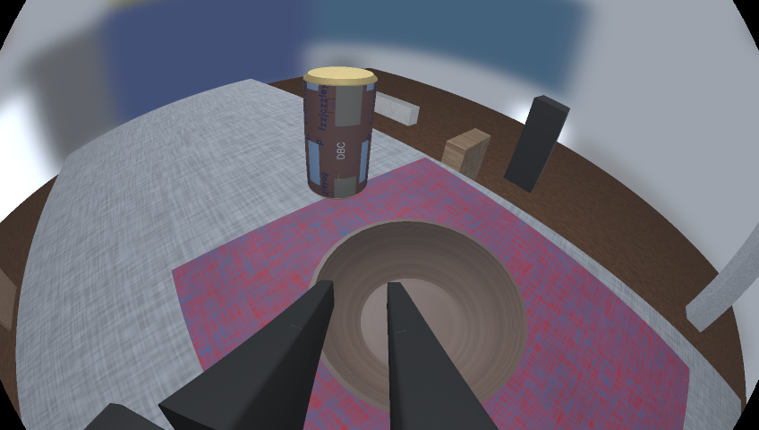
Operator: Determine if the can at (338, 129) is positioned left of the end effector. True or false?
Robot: true
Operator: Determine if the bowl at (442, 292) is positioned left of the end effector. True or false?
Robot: false
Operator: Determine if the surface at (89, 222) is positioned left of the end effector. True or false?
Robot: true
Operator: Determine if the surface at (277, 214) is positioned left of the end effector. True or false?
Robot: true
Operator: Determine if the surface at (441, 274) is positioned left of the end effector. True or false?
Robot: false
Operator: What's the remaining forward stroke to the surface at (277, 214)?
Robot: Close to 0.11m.
